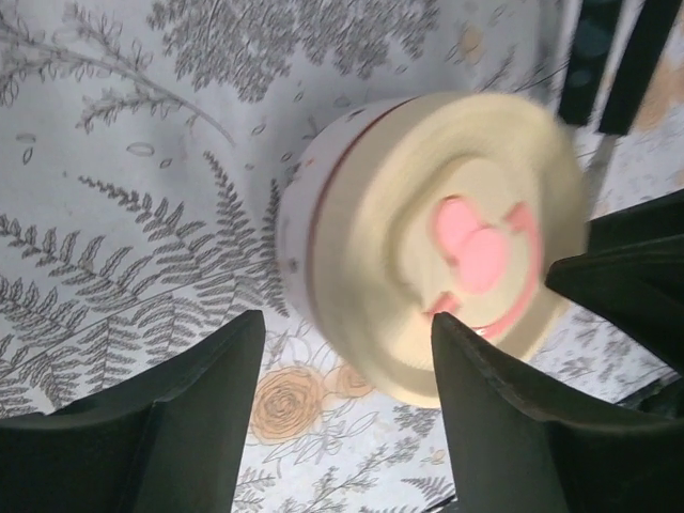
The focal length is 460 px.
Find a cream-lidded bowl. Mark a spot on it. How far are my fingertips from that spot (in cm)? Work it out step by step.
Where the fingertips would meet: pixel (348, 319), depth ≈ 14.9 cm
Cream-lidded bowl: pixel (433, 214), depth ≈ 14.8 cm
Ahead = object depth - fingertip depth = 14.8 - 14.9 = -0.1 cm
Right of the fingertips ≈ 2.7 cm
Down from the fingertips ≈ -3.4 cm
Total distance = sqrt(ahead^2 + right^2 + down^2) = sqrt((-0.1)^2 + 2.7^2 + (-3.4)^2) = 4.3 cm
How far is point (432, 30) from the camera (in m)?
0.204
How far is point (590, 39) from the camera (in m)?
0.224
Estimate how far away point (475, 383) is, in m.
0.096
